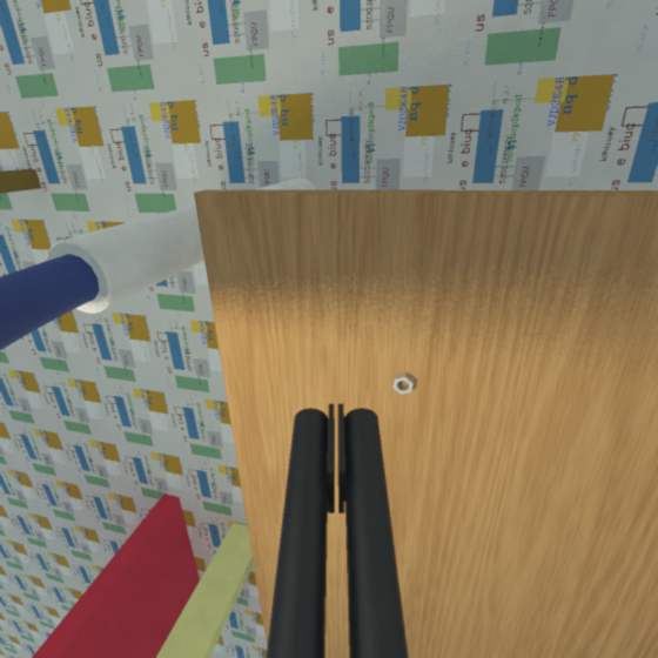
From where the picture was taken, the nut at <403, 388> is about 0.430 meters away.
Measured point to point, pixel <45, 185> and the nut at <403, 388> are 1.553 meters apart.
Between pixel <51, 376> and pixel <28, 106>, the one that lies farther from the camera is pixel <51, 376>.
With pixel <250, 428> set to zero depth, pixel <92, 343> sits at 1.144 meters.
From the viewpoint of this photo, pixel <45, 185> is 1.400 meters away.
